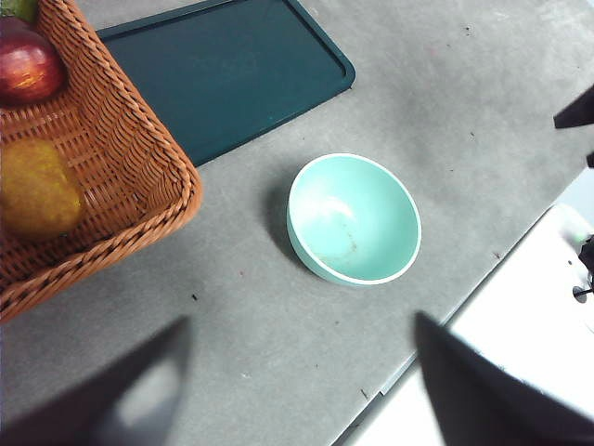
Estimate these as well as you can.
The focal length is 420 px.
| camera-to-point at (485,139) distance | 53 centimetres. |
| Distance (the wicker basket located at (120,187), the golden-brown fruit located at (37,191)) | 7 centimetres. |
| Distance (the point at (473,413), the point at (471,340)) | 35 centimetres. |
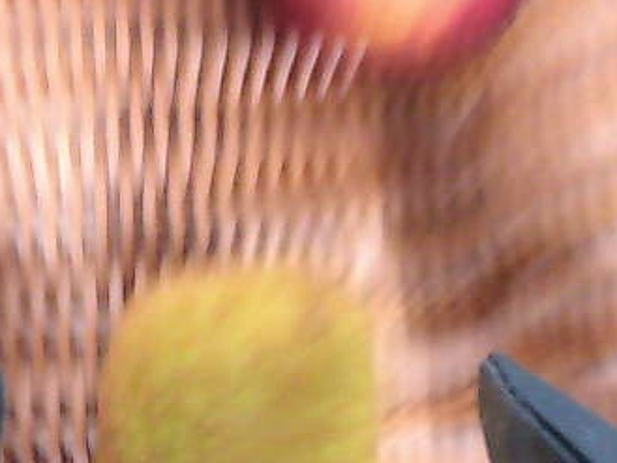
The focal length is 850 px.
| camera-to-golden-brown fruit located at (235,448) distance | 14 centimetres. |
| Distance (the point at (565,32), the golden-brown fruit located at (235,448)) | 11 centimetres. |
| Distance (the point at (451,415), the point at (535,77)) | 8 centimetres. |
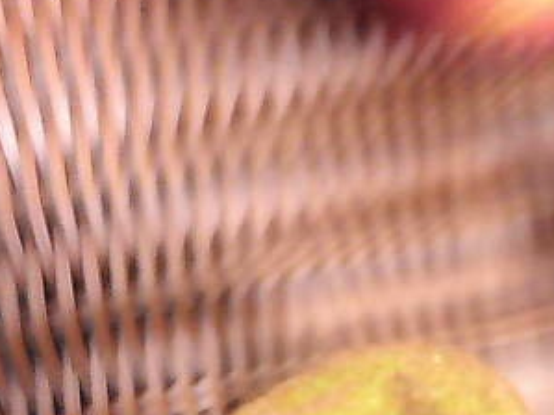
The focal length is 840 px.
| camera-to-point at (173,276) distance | 17 centimetres. |
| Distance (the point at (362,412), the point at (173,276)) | 7 centimetres. |
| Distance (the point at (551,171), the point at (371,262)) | 4 centimetres. |
